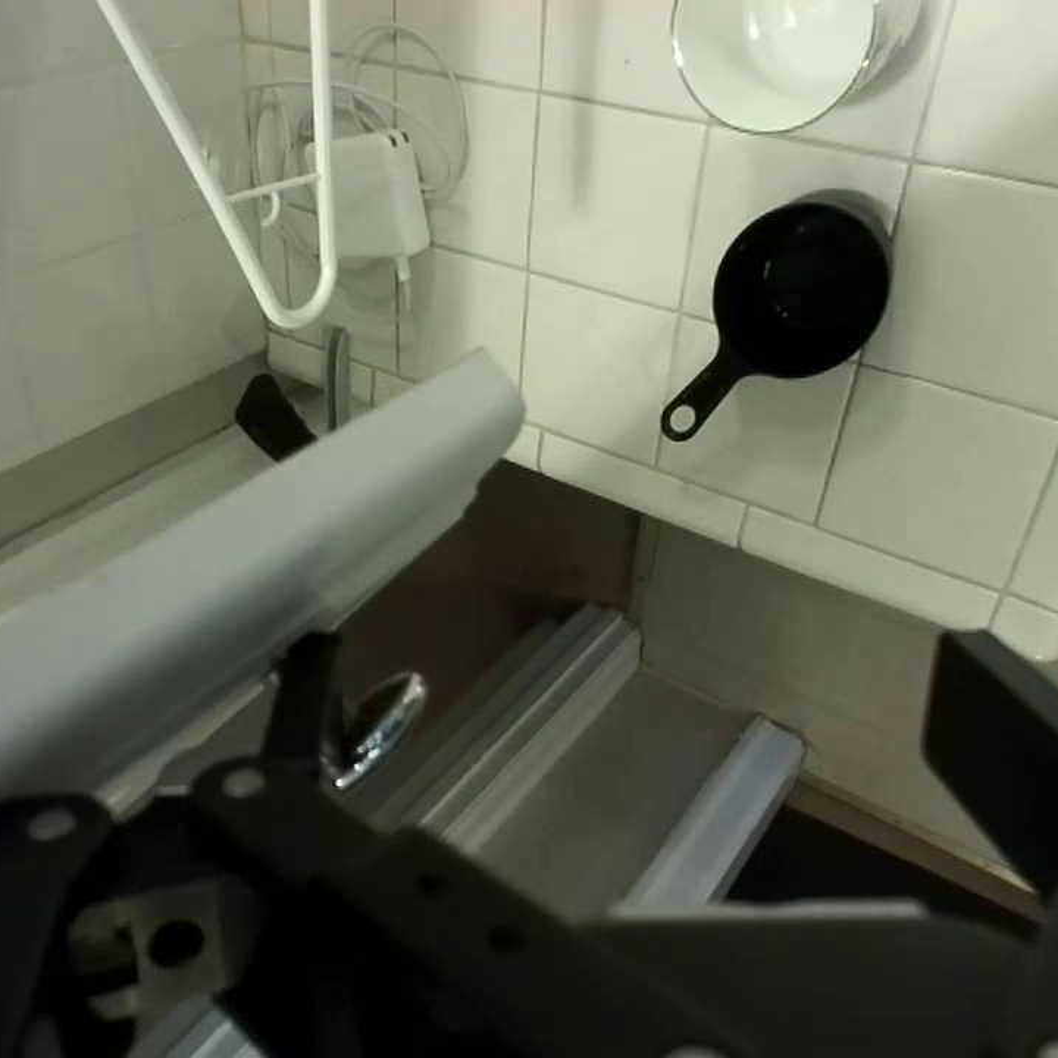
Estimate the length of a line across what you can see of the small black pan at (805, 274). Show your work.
Physical size ~ 8.1 cm
Opposite edges: (731, 243), (797, 378)
Apparent size = sqrt((797 - 731)**2 + (378 - 243)**2) = 150 px
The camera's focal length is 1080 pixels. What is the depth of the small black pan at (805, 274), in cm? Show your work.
Depth = focal length * physical size / apparent size = 1080 * 8.1 / 150 = 58.3 cm
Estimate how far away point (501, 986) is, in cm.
7.9
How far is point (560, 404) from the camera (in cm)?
75.7
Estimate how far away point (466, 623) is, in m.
2.428
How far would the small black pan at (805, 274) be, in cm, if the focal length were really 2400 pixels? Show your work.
Depth = focal length * physical size / apparent size = 2400 * 8.1 / 150 = 129.6 cm
